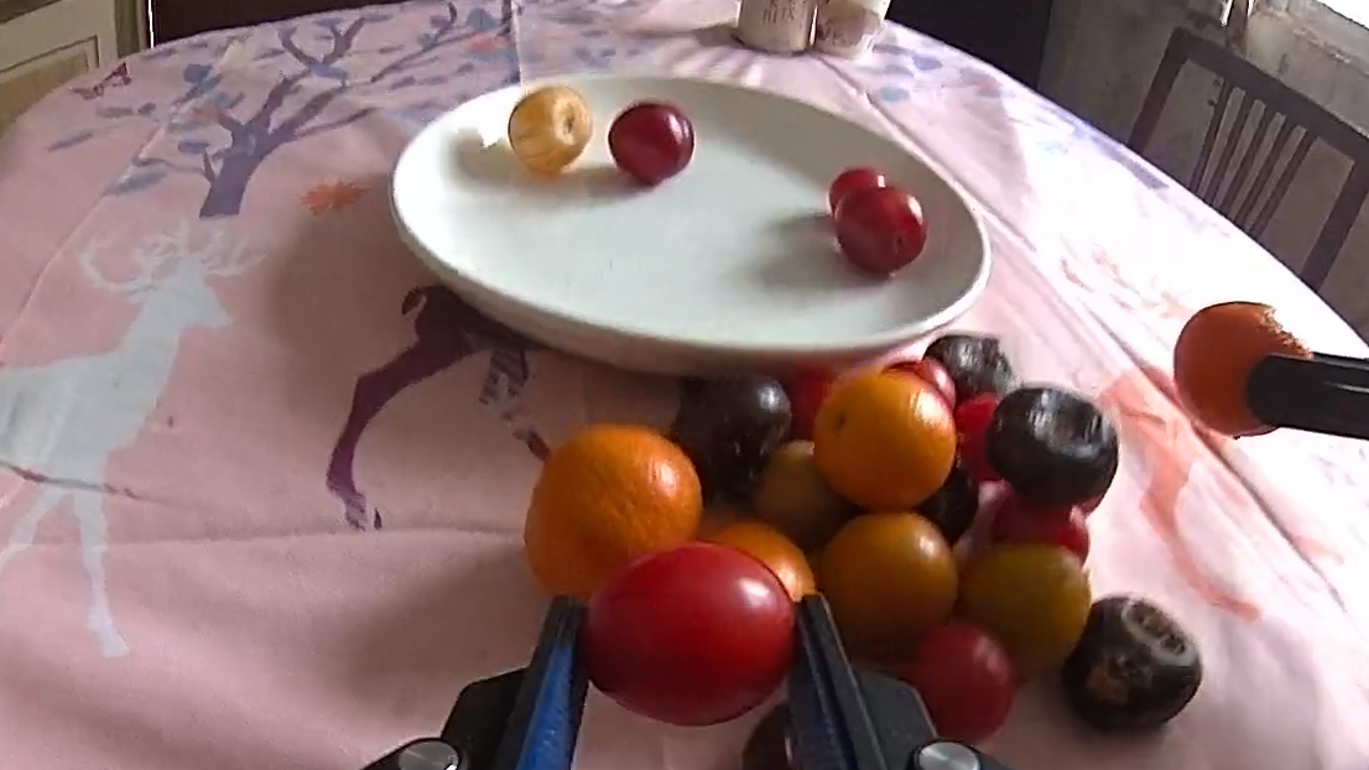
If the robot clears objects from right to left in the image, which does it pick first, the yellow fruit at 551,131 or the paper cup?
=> the paper cup
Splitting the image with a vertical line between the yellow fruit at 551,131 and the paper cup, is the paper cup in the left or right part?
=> right
